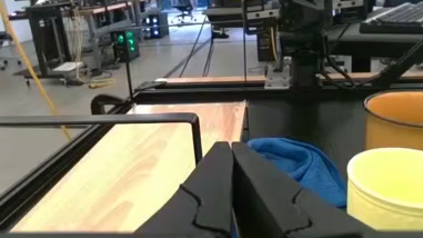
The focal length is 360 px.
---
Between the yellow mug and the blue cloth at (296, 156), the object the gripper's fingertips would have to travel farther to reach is the blue cloth.
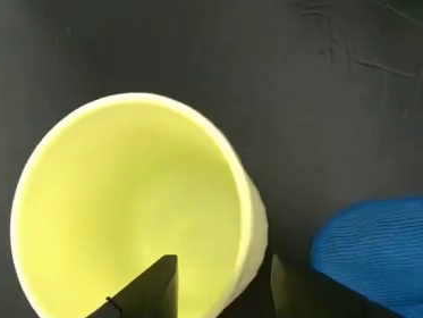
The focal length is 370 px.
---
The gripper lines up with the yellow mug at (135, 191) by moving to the left.
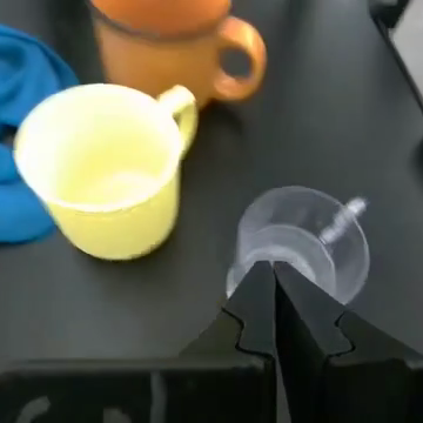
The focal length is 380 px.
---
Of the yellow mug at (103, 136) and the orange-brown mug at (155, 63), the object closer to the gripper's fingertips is the yellow mug.
